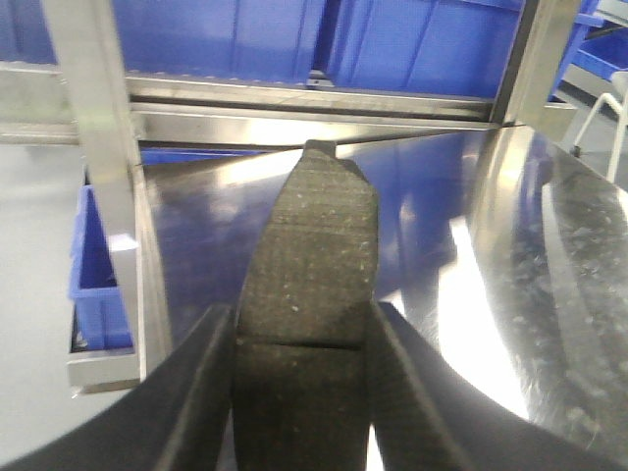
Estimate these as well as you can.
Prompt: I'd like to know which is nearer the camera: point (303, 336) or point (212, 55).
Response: point (303, 336)

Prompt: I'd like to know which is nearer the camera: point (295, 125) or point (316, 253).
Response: point (316, 253)

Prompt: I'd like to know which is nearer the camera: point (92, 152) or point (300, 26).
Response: point (92, 152)

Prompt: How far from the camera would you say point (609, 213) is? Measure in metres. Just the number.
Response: 0.58

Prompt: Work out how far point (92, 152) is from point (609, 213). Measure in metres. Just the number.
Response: 0.63

